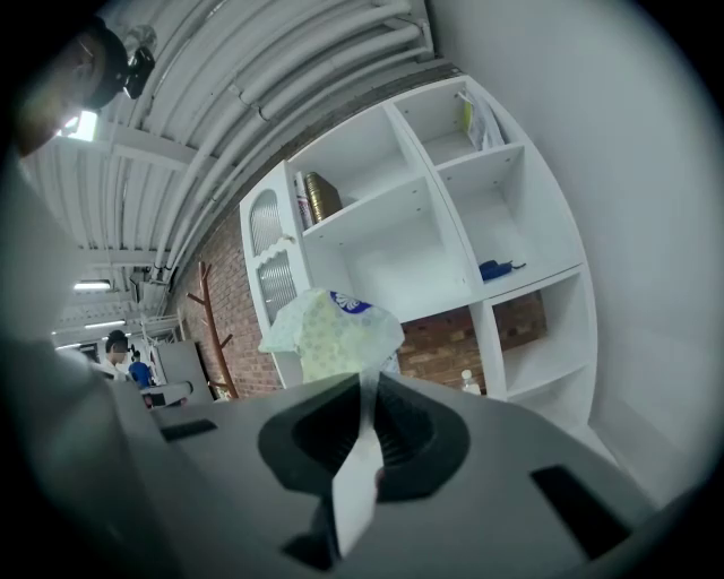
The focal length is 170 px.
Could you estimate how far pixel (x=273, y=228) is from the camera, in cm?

52.8 cm.

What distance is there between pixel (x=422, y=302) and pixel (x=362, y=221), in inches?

I'd say 13.8 in.

